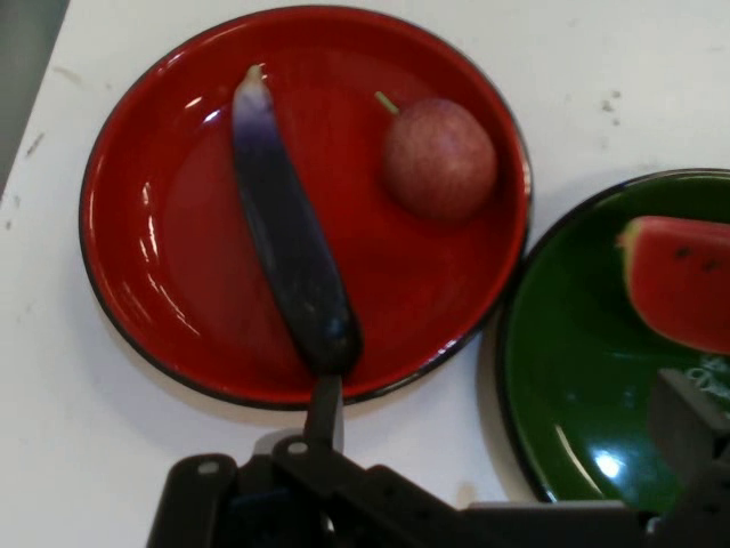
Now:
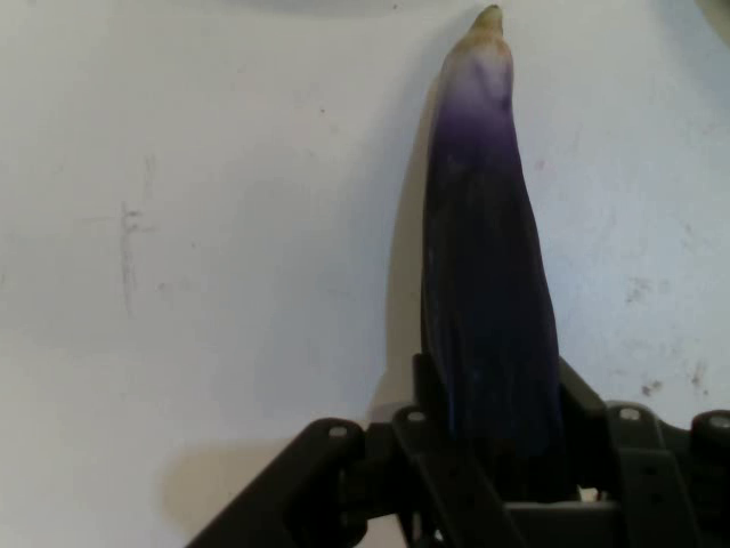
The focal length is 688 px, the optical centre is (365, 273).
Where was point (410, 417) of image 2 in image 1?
on the gripper
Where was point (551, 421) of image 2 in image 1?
out of view
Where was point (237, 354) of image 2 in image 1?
out of view
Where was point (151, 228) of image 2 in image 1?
out of view
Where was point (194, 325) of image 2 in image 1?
out of view
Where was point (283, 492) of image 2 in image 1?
on the gripper
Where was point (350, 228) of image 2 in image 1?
out of view
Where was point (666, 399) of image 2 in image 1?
out of view
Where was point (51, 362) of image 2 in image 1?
out of view
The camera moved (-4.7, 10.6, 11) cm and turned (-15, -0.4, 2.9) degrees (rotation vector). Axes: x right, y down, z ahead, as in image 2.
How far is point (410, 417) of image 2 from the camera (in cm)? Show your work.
Same point in image 1: it moves with the camera, so can't triangulate
Depth by eye ≈ 13.7 cm
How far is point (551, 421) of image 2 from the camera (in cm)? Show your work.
Same point in image 1: out of view, so can't triangulate
Depth by eye ≈ 15.4 cm
